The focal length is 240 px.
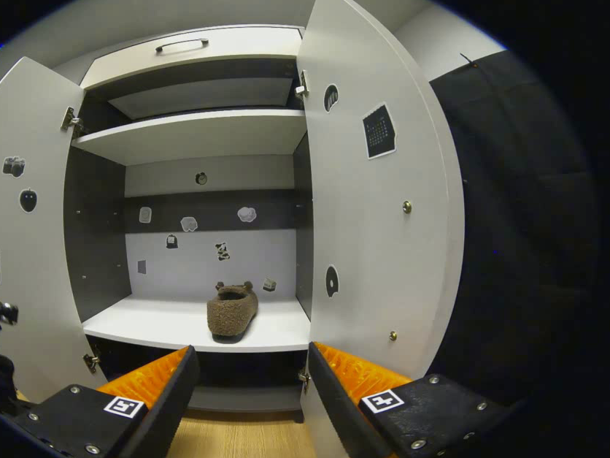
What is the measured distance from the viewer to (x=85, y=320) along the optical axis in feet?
0.994

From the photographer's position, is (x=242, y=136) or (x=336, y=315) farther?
(x=242, y=136)

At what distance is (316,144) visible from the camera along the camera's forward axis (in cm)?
33.4

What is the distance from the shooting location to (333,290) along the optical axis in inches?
11.06

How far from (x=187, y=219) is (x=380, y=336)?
0.591 metres

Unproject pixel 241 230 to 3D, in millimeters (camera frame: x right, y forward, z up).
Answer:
(-174, 627, -4)

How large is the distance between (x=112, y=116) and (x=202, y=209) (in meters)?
0.419

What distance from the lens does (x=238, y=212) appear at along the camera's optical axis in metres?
0.625

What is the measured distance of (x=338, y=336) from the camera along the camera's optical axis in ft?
0.807

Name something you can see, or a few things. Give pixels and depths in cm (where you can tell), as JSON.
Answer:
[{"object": "shelf", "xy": [160, 326], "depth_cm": 37.7}, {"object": "handle", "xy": [182, 44]}]

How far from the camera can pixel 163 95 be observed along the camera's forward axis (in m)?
0.433

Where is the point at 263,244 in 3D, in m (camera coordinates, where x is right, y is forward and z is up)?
(-0.117, 0.642, -0.049)

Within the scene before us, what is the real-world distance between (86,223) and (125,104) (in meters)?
0.391

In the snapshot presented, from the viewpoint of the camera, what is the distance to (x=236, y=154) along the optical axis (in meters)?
0.604

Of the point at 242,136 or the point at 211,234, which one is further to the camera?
the point at 211,234

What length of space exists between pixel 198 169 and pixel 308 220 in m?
0.365

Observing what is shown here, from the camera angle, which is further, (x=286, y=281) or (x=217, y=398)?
(x=286, y=281)

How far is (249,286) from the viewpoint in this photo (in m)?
0.512
